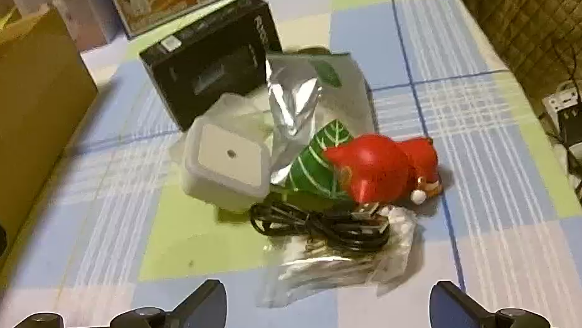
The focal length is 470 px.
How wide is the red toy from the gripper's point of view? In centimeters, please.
roughly 4.2 cm
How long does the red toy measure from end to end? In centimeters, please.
About 6.7 cm, I think.
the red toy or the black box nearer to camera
That would be the red toy.
